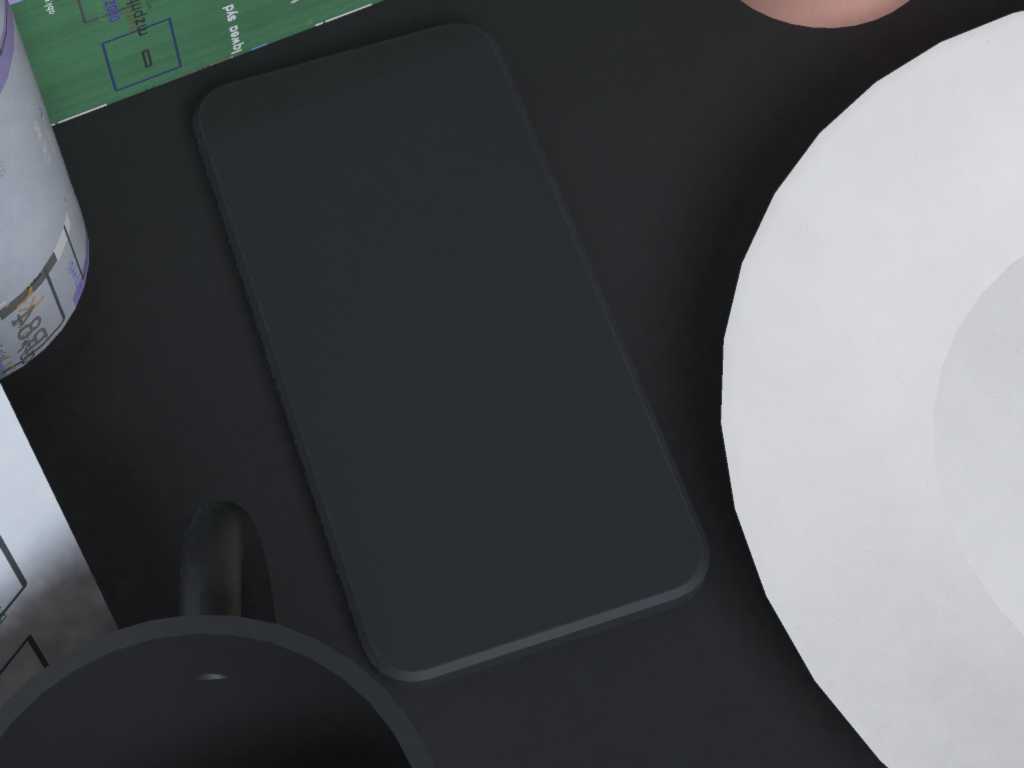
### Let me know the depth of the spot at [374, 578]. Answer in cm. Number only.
41.2

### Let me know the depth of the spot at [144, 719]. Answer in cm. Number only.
32.2

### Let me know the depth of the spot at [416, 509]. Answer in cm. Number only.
42.0

